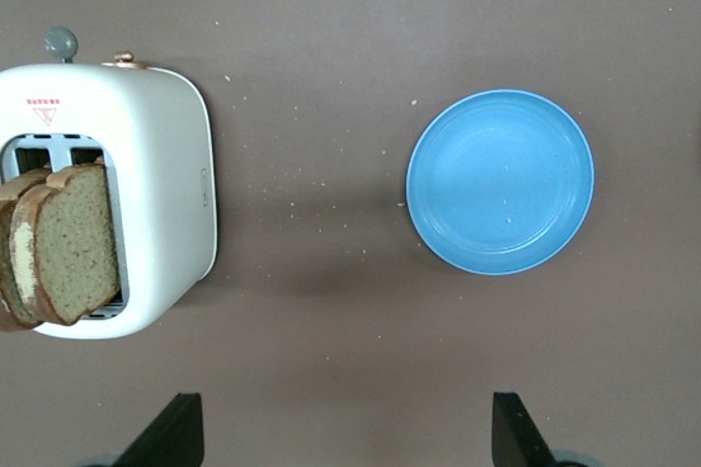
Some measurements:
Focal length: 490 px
1. Length of the straight line joining the white toaster located at (61, 116) and the bread slice located at (61, 243)?
(A) 20.6 centimeters
(B) 14.2 centimeters
(C) 9.7 centimeters
(C) 9.7 centimeters
2. How far into the scene is the white toaster located at (61, 116), counting from the camera?
(A) 54.1 centimeters
(B) 36.2 centimeters
(C) 120.9 centimeters
(D) 80.9 centimeters
(B) 36.2 centimeters
3. will need to grip the blue plate located at (500, 168), how wide is it
(A) 20.0 centimeters
(B) 34.6 centimeters
(A) 20.0 centimeters
